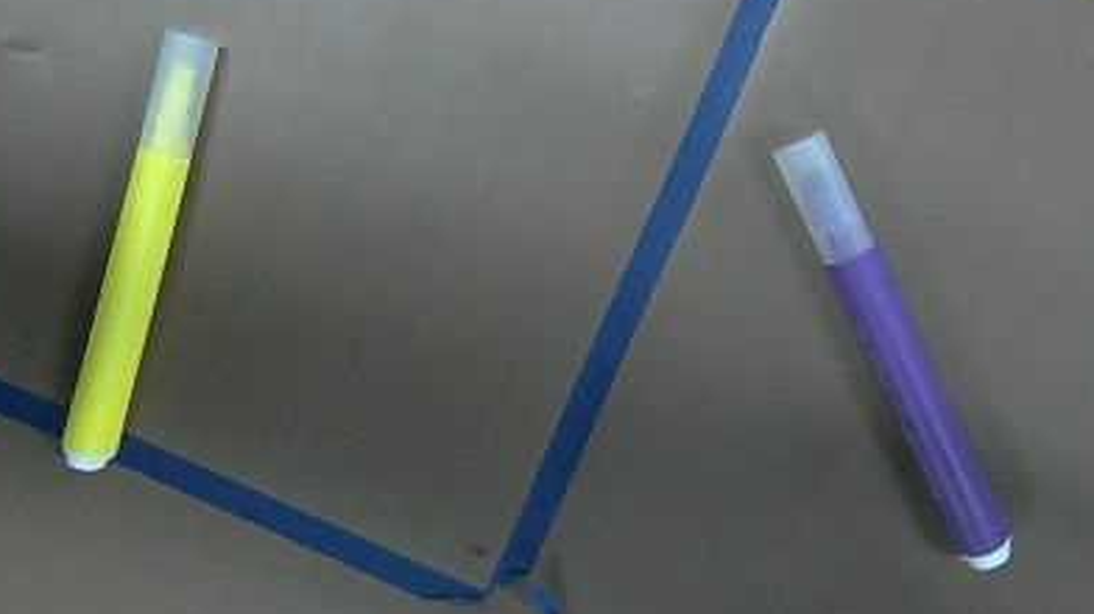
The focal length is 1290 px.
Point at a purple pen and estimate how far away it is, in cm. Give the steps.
Position in the image: (858, 266)
Edges: (798, 140), (997, 564)
Span in the image = √((997 - 798)² + (564 - 140)²) = 468 px
Actual span ≈ 13.4 cm
Distance = focal length · actual span / span in the image = 1290 · 13.4 / 468 = 36.9 cm
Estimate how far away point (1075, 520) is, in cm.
37.1
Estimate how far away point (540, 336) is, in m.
0.38
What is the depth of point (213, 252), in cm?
38.1
